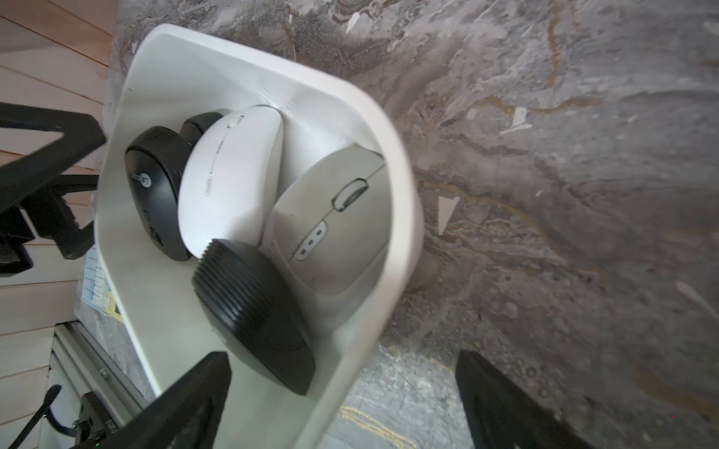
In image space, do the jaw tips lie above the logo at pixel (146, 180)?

no

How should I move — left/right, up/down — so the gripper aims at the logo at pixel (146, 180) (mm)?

130 mm to the left, then 37 mm up

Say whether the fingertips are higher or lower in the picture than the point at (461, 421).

higher

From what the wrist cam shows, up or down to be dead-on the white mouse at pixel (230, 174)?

up

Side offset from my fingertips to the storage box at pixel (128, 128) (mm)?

166 mm to the left

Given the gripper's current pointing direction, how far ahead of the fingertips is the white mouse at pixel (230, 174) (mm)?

70 mm

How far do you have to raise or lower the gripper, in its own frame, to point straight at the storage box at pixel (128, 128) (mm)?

61 mm up

